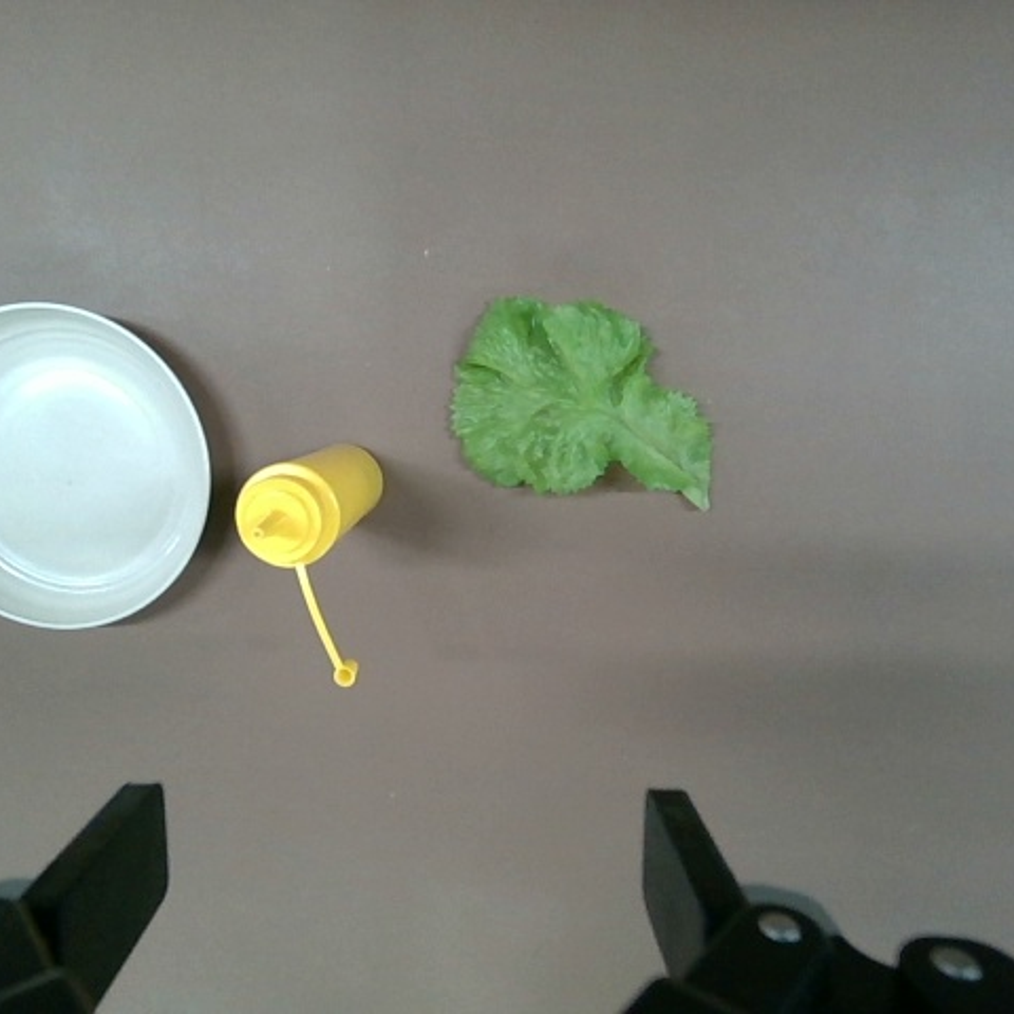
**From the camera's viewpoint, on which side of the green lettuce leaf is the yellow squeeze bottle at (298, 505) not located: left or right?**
right

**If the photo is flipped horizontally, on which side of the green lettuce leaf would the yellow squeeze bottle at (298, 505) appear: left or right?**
right

